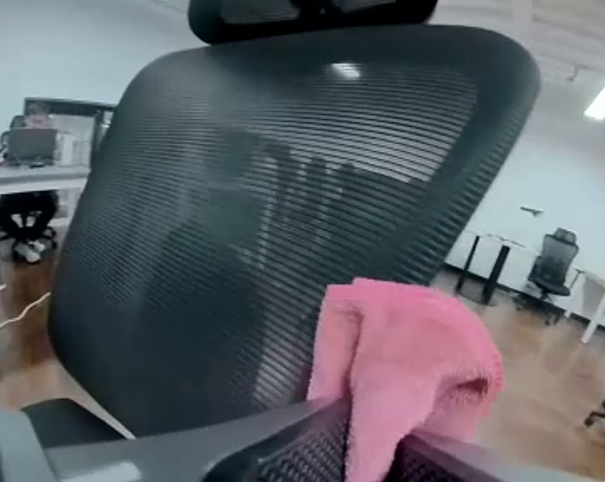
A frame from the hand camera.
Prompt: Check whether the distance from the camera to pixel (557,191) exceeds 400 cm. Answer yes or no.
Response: no

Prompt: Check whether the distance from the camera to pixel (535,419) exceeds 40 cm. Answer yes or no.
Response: yes

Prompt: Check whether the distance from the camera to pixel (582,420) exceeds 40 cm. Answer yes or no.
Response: yes

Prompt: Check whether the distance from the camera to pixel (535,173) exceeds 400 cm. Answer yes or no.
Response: no

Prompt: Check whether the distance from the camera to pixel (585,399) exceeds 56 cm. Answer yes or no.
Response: yes

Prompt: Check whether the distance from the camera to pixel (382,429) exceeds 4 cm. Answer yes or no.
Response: yes

